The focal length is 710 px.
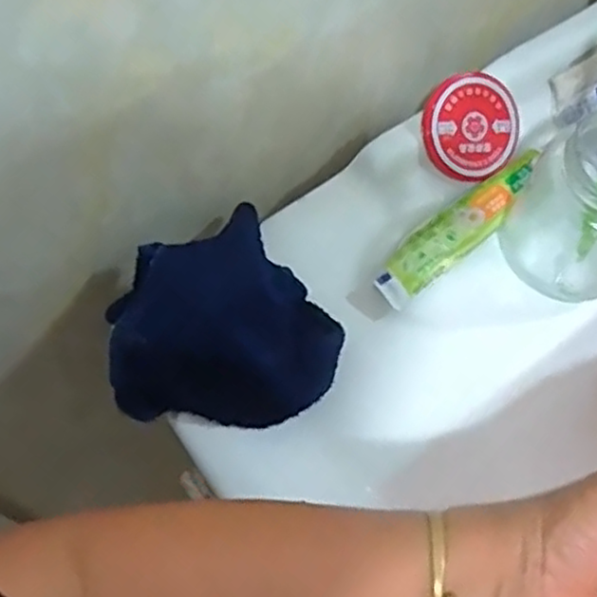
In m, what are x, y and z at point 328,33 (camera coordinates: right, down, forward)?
(0.018, -0.158, 0.417)

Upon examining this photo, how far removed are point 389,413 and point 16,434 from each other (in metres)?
0.279

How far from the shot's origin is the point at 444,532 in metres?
0.294

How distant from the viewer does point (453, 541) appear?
291 mm

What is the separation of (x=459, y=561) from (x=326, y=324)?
15.9 centimetres

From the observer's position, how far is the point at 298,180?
50.7 centimetres

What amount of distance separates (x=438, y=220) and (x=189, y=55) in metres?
0.188

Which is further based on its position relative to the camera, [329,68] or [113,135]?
[329,68]

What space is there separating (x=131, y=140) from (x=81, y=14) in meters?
0.086

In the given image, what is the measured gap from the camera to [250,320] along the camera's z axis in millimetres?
371

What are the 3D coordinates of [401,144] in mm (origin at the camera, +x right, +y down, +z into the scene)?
(69, -103, 468)

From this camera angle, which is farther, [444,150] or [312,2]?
[444,150]

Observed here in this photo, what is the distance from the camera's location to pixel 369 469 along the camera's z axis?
0.413 meters

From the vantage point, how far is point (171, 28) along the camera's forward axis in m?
0.349

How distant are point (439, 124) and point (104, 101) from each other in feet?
0.708

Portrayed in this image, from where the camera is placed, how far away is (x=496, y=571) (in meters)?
0.288

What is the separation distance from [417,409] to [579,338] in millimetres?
124

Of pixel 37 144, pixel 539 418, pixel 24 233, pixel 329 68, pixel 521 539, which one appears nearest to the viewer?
pixel 521 539

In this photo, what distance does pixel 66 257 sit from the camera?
16.92 inches

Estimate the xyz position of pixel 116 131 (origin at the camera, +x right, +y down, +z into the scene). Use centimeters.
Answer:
(-9.7, -9.0, 38.0)

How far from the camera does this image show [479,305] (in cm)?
45.7

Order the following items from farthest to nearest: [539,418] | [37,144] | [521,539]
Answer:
[539,418], [37,144], [521,539]

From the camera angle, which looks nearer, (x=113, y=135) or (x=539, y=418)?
(x=113, y=135)
